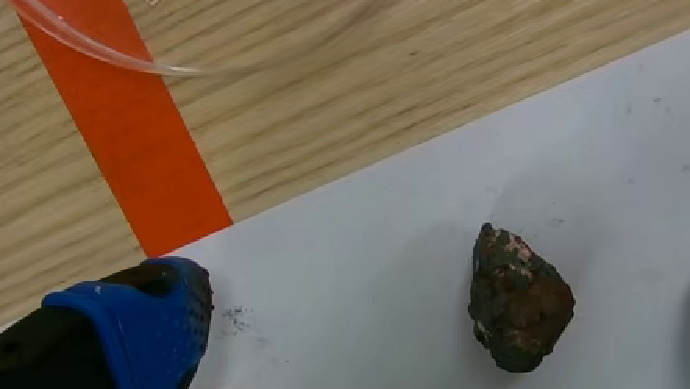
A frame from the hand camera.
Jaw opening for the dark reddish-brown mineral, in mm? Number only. 20
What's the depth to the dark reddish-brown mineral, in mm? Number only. 107
